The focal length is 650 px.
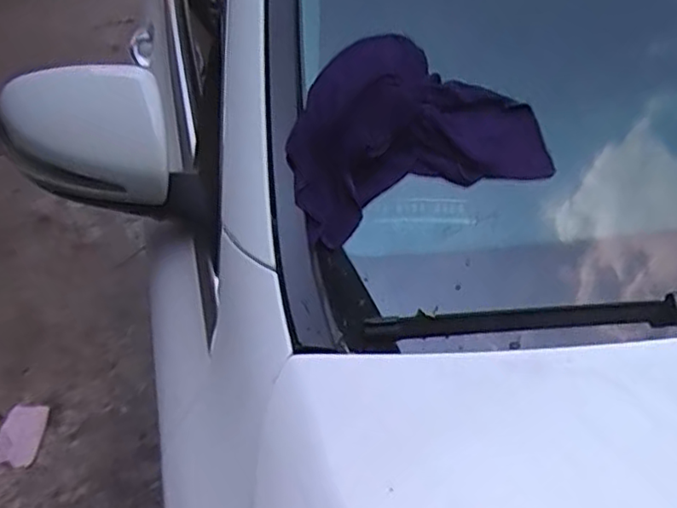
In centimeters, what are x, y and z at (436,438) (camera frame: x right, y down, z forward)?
(6.8, 12.7, 44.5)

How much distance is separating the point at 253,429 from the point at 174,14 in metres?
0.95

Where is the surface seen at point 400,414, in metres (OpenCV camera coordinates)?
(0.044, 0.115, 0.463)

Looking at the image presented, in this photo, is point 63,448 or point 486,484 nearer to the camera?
point 486,484

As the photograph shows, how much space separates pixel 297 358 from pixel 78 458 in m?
1.44

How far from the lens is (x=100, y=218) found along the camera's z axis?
2535 millimetres

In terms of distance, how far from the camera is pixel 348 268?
1.945 feet

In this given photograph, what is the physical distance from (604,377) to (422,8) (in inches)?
34.48

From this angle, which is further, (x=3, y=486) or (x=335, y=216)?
(x=3, y=486)

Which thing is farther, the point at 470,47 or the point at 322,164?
the point at 470,47

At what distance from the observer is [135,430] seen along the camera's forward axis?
5.786 feet

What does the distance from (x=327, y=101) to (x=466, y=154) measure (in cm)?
14.4

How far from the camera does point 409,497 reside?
423 mm

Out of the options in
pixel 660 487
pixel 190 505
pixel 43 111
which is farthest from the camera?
pixel 43 111

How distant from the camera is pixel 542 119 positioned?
143.4cm

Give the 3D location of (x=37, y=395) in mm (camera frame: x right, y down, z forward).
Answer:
(-864, 406, 1864)

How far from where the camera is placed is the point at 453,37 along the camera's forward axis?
4.109 ft

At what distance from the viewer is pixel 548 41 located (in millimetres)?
1332

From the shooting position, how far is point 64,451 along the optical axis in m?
1.72

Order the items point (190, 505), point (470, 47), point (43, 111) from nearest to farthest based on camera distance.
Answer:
point (190, 505), point (43, 111), point (470, 47)

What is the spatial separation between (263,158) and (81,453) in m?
1.40

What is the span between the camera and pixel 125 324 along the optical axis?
2039mm

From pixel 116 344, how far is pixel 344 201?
158.7cm
